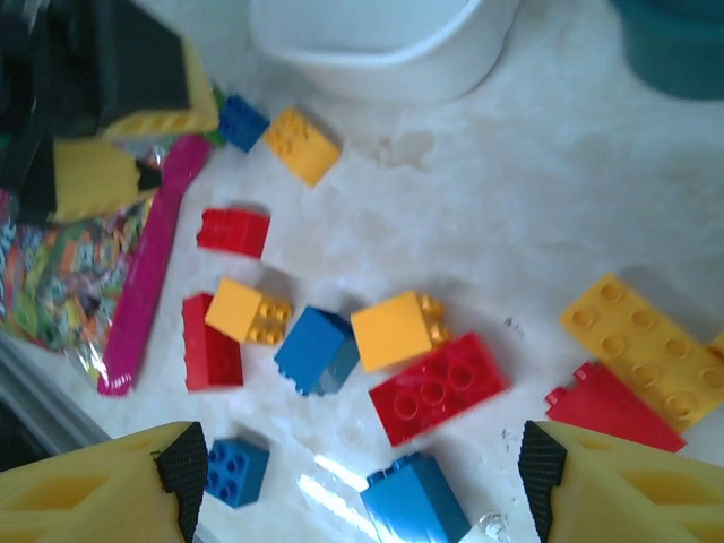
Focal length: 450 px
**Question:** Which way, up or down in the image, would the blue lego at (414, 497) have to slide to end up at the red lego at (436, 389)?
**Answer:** Up.

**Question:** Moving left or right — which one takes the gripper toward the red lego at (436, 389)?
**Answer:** Right.

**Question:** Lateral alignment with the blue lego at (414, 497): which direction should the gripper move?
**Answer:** Right.

